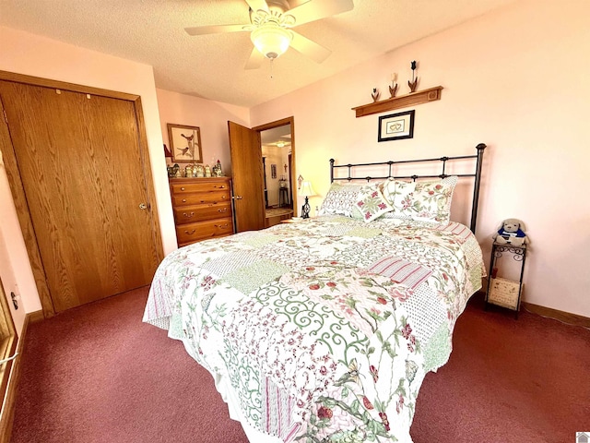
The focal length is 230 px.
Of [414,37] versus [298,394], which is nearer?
[298,394]

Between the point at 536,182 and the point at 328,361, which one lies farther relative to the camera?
the point at 536,182

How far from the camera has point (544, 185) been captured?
5.94 ft

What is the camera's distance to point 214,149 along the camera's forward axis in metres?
3.76

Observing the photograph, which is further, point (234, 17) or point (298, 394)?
point (234, 17)

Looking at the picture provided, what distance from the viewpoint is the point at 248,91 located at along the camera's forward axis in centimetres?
335

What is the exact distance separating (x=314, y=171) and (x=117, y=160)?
2330 mm

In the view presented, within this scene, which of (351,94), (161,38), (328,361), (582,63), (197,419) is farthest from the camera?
(351,94)

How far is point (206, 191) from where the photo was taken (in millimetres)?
3330

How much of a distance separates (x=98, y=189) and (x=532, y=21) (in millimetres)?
3933

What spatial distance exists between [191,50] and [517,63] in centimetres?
276

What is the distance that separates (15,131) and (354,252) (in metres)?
2.88

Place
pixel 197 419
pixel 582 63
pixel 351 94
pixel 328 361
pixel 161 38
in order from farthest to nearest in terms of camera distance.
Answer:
pixel 351 94
pixel 161 38
pixel 582 63
pixel 197 419
pixel 328 361

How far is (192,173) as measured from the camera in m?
3.31

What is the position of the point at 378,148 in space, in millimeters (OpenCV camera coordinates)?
(960, -843, 2695)

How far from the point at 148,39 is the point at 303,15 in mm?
1454

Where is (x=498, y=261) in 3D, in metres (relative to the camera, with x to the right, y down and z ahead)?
(1.82, 0.36, 2.10)

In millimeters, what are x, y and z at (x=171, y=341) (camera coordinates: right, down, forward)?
(-941, 920, 1791)

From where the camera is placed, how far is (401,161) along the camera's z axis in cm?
252

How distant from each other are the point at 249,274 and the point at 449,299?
984 mm

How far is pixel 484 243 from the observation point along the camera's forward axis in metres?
2.14

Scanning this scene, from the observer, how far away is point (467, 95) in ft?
6.76

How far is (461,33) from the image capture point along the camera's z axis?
6.63ft
